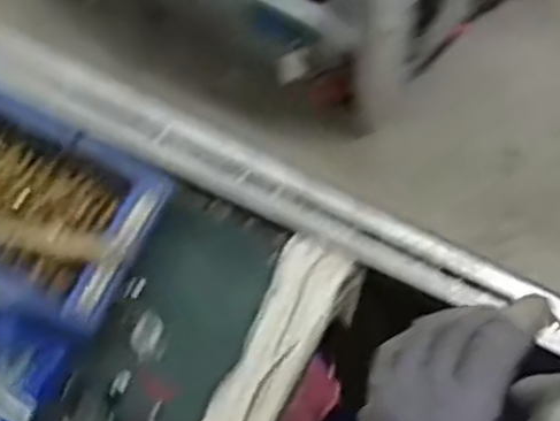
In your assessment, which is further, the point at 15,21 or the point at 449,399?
the point at 15,21

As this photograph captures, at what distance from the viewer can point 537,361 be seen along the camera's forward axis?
0.611 m

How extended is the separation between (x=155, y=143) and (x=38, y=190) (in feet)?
0.331

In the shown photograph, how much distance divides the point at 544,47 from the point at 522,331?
36.1cm

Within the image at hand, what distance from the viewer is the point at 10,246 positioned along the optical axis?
23.74 inches

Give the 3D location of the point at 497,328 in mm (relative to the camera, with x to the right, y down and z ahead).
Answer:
(100, 55, 363)

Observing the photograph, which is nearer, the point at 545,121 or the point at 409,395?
the point at 409,395

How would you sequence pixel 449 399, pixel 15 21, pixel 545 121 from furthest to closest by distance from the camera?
pixel 15 21 > pixel 545 121 > pixel 449 399

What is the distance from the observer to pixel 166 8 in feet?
2.151

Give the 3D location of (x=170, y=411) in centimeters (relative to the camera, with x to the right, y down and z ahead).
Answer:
(-7.7, 14.5, 60.5)

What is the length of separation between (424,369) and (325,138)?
312mm

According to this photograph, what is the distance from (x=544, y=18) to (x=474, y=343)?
386mm

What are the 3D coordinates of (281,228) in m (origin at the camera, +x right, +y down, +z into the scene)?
(0.002, 0.014, 0.632)

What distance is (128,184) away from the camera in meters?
0.598

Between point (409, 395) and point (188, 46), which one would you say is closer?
point (409, 395)

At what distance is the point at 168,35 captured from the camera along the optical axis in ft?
2.205

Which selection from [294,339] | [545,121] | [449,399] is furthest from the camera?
[545,121]

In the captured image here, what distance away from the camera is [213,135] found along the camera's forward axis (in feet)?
2.241

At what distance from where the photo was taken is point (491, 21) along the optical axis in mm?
651

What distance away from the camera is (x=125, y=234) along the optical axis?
589mm

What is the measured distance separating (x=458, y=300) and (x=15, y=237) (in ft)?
1.088

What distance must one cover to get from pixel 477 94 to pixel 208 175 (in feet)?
0.758

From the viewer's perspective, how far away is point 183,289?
0.618 metres
